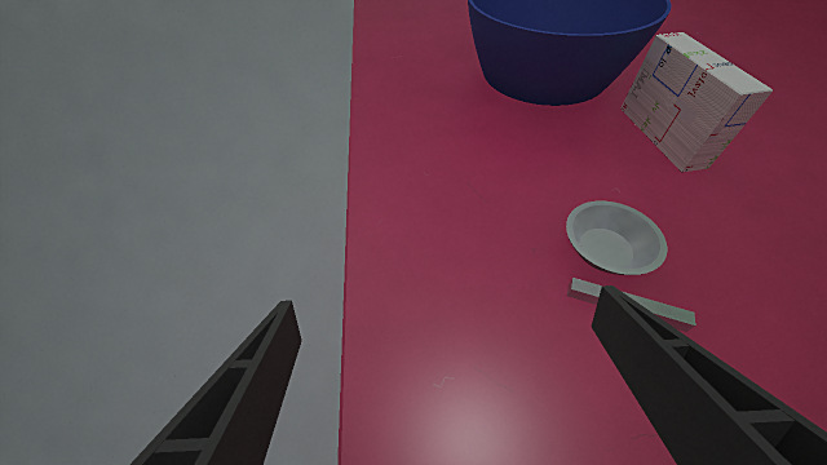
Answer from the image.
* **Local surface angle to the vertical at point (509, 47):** 14°
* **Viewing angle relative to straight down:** 39°
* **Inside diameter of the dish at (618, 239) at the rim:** 5 cm
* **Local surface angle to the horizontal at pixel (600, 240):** 0°
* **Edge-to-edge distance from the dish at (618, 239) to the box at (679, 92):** 8 cm
